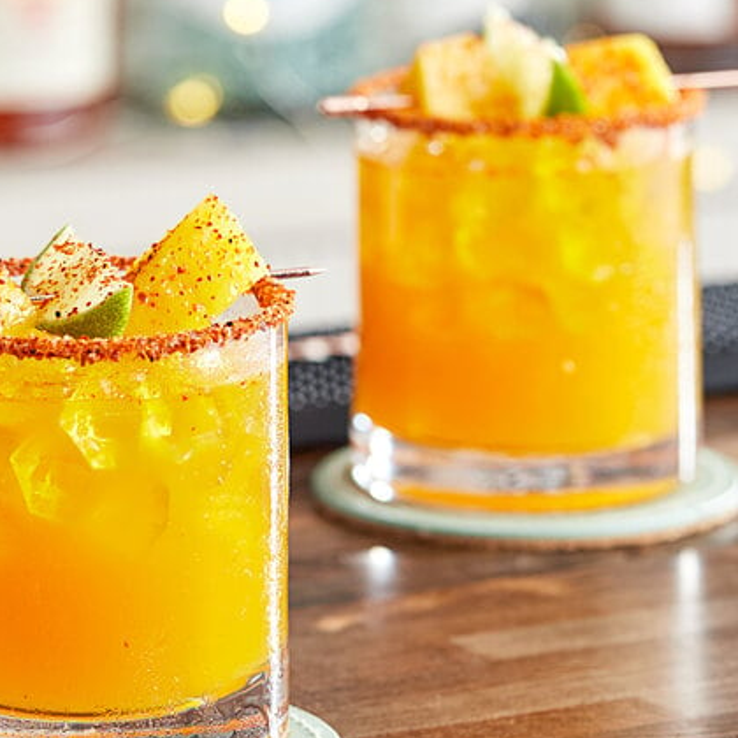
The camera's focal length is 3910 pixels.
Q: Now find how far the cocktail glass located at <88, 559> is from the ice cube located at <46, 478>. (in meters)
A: 0.02 m
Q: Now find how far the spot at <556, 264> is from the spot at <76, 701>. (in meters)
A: 0.29 m
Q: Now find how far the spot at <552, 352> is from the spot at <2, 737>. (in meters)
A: 0.29 m
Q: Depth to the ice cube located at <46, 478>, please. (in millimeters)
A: 800 mm
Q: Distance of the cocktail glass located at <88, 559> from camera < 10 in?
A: No
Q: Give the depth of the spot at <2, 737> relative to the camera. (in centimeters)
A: 81 cm
